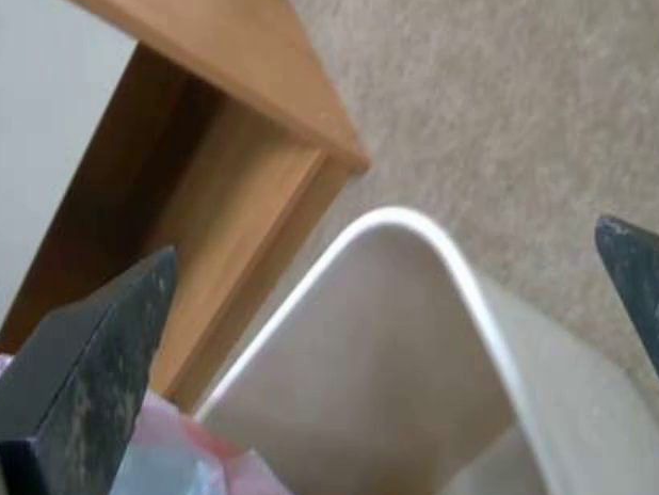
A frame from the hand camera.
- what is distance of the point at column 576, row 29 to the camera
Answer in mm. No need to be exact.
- around 474 millimeters
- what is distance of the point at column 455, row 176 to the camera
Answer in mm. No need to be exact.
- around 537 millimeters
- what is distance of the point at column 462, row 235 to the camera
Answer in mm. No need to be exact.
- around 519 millimeters
